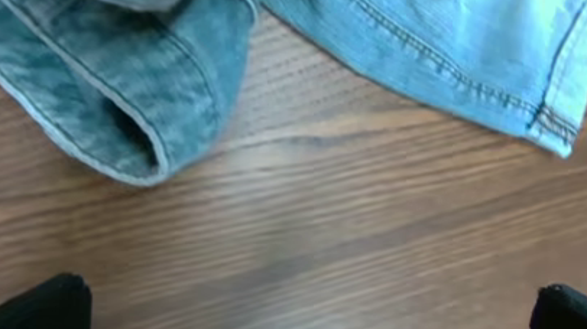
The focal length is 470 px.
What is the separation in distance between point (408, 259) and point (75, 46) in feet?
0.69

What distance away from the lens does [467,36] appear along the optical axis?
0.904ft

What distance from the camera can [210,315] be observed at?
263mm

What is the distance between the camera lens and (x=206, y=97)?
0.20 m

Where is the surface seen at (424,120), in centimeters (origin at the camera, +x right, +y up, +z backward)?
(8.0, 2.7, -28.1)

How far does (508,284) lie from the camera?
29.7cm

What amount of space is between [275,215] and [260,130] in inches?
1.91

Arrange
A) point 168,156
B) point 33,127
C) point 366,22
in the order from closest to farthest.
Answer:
point 168,156 → point 33,127 → point 366,22

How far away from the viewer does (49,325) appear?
0.280 ft

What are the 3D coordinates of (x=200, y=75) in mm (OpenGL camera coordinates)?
(-40, 38, -203)

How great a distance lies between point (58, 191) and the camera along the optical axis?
0.806 feet

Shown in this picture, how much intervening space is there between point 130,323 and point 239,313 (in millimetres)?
57

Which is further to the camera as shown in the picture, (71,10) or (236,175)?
(236,175)

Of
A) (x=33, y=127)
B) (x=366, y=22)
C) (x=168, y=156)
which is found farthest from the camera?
(x=366, y=22)

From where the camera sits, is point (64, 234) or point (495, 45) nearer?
point (64, 234)

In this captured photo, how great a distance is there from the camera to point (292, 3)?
26.0 cm

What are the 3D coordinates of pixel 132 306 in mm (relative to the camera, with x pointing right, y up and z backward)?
(-84, -75, -255)

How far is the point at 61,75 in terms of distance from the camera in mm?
215

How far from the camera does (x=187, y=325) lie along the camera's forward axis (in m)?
0.26

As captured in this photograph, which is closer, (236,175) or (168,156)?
(168,156)

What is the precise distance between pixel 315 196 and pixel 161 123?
11.1 centimetres

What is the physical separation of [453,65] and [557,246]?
140 millimetres
